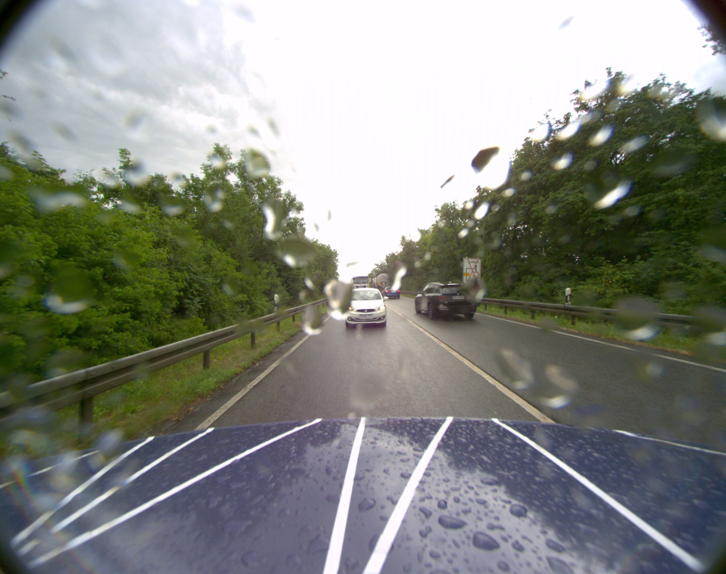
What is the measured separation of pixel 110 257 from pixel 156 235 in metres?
4.45

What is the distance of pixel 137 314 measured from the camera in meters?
5.15

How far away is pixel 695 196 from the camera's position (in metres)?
8.43

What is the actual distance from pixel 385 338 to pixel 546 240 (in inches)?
537

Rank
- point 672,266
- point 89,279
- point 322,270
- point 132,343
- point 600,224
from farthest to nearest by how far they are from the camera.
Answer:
point 322,270 → point 600,224 → point 672,266 → point 132,343 → point 89,279

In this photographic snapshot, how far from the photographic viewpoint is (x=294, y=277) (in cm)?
2376

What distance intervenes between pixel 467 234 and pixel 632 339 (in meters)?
21.6

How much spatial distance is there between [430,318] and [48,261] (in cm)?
1192

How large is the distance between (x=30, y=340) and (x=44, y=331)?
0.15m

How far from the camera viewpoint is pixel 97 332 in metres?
3.99

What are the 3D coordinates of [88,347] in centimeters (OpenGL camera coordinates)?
(-464, -97, -428)

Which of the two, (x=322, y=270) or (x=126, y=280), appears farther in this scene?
(x=322, y=270)

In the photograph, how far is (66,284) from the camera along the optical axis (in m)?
4.52

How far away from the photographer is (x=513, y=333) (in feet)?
27.2

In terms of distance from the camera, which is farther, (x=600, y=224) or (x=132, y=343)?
(x=600, y=224)

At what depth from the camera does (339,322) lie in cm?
1223

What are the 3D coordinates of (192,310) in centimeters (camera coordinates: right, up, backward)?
(-571, -67, -849)

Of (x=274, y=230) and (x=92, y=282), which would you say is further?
(x=274, y=230)

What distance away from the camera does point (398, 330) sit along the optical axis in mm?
9513

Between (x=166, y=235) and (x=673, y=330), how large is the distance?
1382 cm

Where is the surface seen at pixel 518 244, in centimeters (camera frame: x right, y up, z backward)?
(1157, 338, -1916)

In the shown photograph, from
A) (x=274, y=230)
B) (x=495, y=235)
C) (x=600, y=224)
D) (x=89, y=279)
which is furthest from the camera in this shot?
(x=274, y=230)

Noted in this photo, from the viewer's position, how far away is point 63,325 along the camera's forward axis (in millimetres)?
3541
